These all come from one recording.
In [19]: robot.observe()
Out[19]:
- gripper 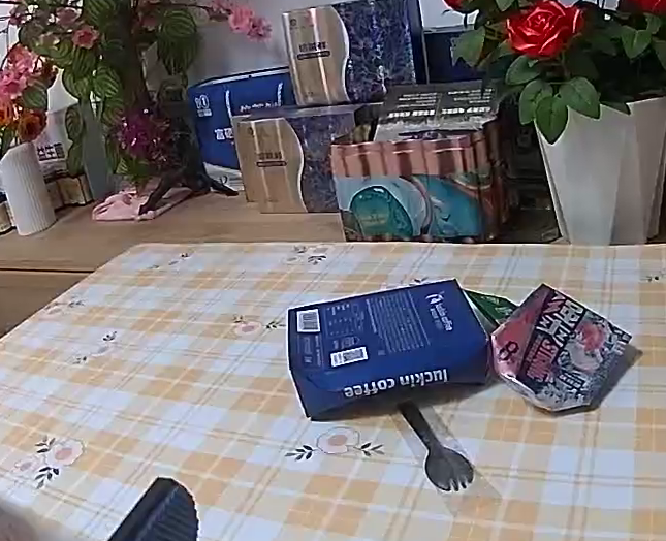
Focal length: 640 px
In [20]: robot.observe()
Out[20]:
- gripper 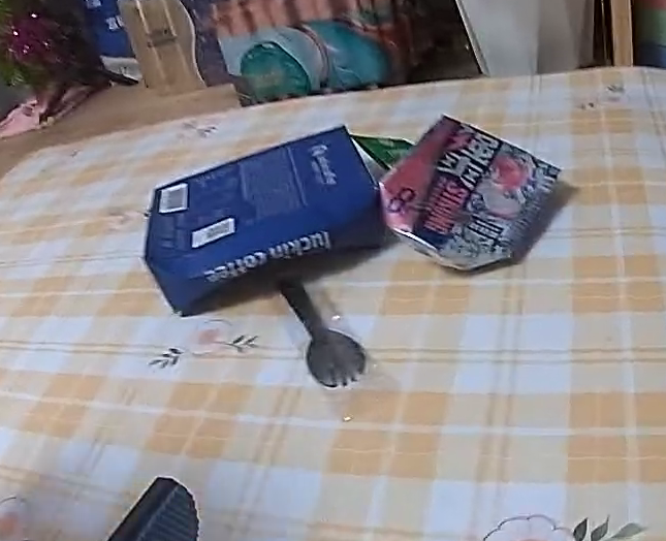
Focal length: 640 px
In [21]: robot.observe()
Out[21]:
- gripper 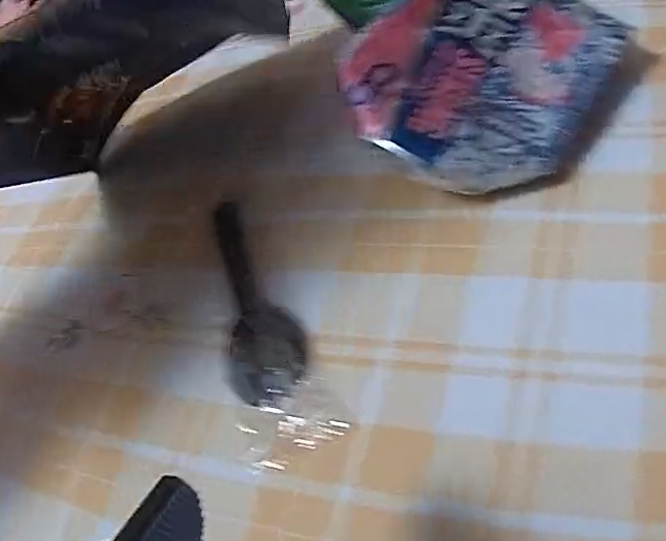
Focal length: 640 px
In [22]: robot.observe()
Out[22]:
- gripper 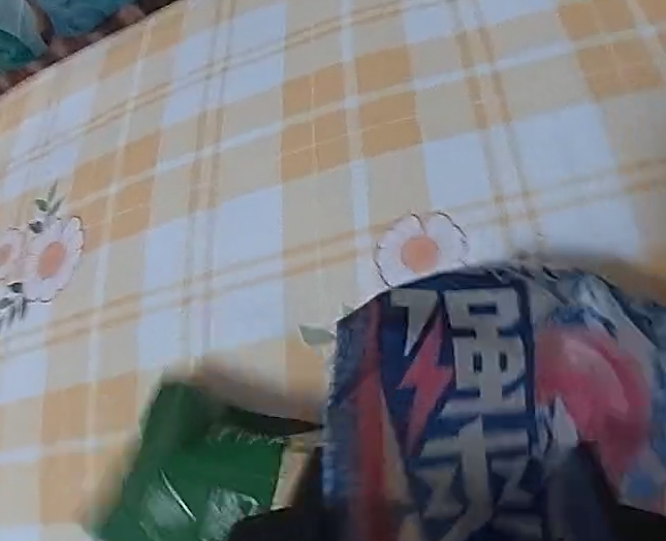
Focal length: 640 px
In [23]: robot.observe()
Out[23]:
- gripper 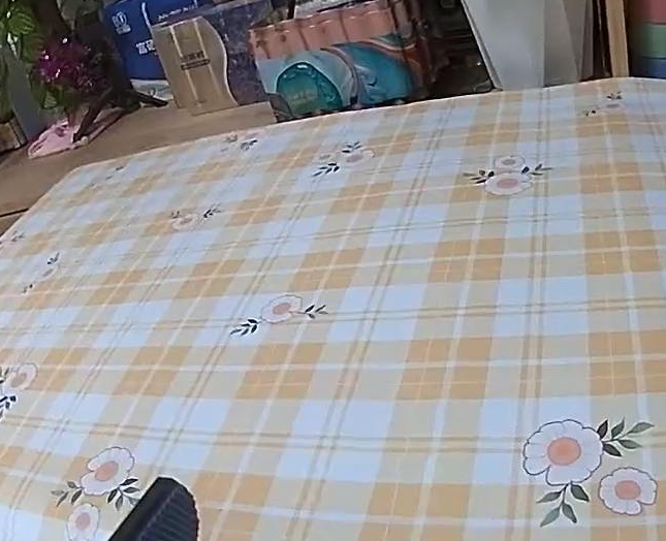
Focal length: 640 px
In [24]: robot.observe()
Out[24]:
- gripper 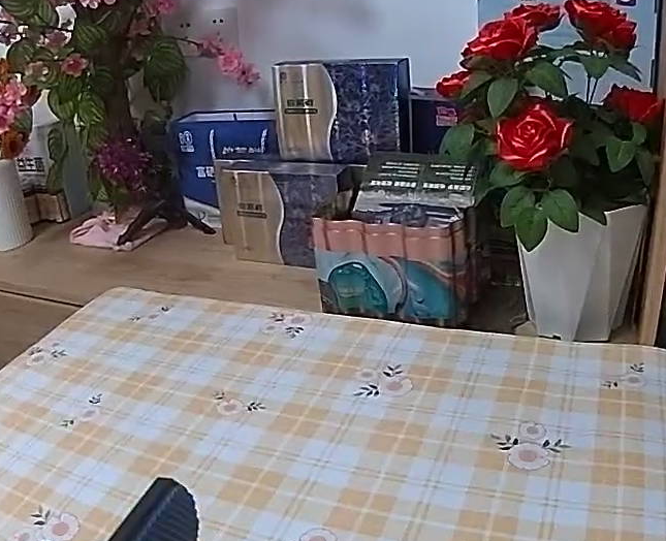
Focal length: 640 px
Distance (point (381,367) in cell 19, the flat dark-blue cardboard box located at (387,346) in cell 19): 24 millimeters
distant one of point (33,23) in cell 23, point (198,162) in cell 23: point (33,23) in cell 23
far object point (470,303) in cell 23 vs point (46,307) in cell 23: point (46,307) in cell 23
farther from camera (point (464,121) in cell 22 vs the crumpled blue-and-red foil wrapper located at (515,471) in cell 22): point (464,121) in cell 22
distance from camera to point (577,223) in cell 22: 167 millimeters
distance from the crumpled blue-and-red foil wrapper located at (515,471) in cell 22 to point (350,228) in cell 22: 107 millimeters
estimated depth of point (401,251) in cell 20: 391 millimeters
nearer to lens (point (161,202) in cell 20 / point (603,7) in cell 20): point (161,202) in cell 20
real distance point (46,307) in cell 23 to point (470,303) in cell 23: 406 millimeters
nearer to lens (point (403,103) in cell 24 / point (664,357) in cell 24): point (664,357) in cell 24
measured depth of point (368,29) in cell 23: 697 millimeters
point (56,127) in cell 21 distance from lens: 260 millimeters
